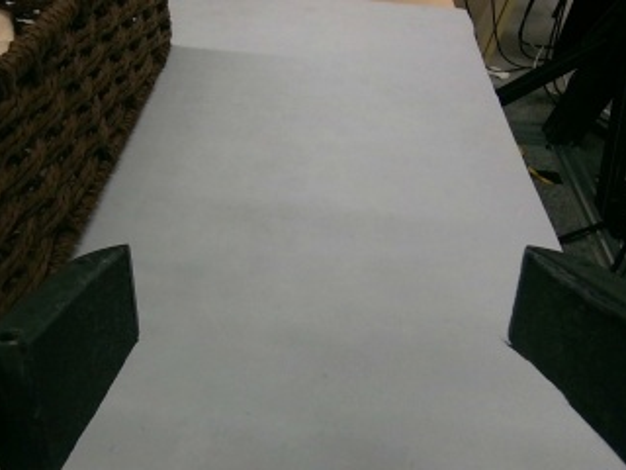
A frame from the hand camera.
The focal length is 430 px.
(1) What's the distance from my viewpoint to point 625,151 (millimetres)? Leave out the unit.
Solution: 1075
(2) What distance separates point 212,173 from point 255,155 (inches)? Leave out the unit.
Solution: 1
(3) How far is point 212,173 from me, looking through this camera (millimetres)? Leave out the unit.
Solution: 217
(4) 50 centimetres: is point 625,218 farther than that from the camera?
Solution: yes
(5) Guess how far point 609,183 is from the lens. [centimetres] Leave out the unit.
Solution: 110
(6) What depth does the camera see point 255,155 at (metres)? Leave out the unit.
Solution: 0.23
